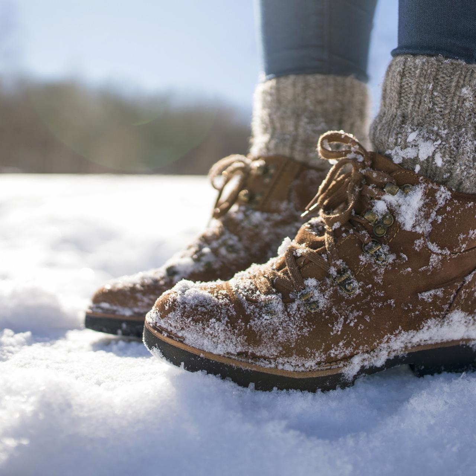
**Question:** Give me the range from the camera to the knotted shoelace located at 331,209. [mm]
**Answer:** The knotted shoelace located at 331,209 appears at a camera distance of 502 mm.

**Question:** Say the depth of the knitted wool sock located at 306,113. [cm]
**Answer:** The distance from the camera to the knitted wool sock located at 306,113 is 60.3 cm.

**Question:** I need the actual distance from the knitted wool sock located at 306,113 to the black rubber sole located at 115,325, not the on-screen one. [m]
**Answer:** As the crow flies, the knitted wool sock located at 306,113 to the black rubber sole located at 115,325 is 0.250 m.

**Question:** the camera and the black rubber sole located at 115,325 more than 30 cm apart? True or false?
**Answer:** true

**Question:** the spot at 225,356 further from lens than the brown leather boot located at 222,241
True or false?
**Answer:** false

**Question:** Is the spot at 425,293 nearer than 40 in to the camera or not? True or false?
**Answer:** true

